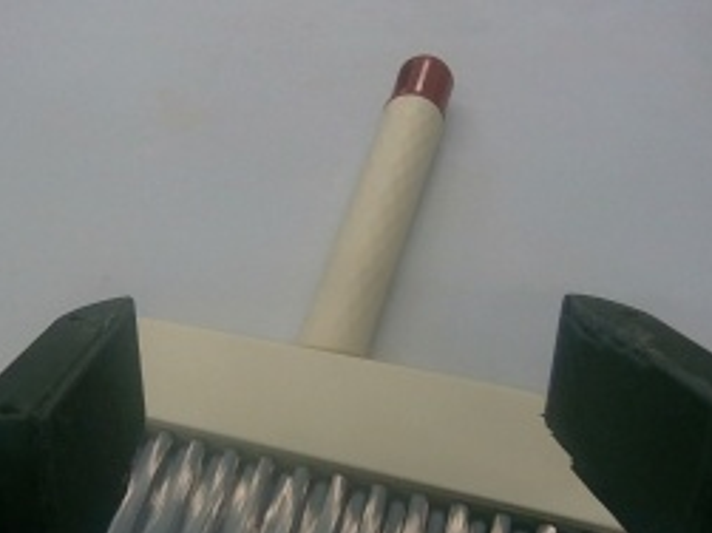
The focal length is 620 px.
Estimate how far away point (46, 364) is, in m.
0.079
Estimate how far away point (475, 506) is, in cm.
16.2
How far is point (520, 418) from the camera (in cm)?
17.2
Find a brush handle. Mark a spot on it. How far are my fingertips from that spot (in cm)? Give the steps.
Where the fingertips would meet: at (351, 375), depth ≈ 11.2 cm
Brush handle: at (356, 284), depth ≈ 20.3 cm
Ahead = object depth - fingertip depth = 20.3 - 11.2 = 9.1 cm
Right of the fingertips ≈ 0.9 cm
Down from the fingertips ≈ -2.5 cm
Distance = sqrt(ahead^2 + right^2 + down^2) = sqrt(9.1^2 + 0.9^2 + (-2.5)^2) = 9.5 cm
